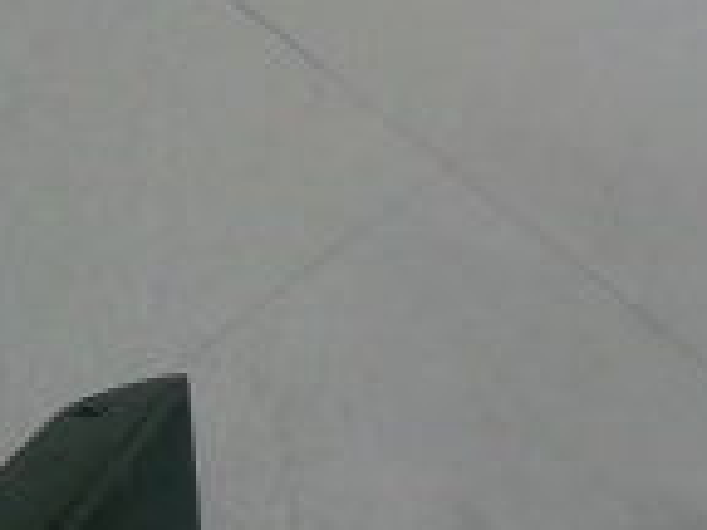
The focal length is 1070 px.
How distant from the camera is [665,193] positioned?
0.511 feet

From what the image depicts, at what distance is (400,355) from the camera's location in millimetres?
142

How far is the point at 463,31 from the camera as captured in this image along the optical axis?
0.587 ft

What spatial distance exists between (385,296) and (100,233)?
0.042 meters

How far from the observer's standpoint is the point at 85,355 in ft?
0.479

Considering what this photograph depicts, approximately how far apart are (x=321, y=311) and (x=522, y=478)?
0.037 m

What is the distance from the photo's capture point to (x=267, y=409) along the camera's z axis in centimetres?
13.9

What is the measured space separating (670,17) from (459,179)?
50 mm

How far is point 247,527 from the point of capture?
12.9 cm

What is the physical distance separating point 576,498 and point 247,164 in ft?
0.234

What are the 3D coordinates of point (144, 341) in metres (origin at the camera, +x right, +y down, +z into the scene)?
(-0.027, 0.011, 0.147)

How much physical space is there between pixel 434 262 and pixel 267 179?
1.15 inches

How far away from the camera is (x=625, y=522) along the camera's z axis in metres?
0.125

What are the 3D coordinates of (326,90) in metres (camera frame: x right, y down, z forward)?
(-0.004, -0.027, 0.173)

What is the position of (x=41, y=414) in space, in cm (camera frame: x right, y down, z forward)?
(-3.9, 2.0, 14.1)

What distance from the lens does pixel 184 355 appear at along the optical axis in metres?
0.145

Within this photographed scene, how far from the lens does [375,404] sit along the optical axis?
13.8 cm
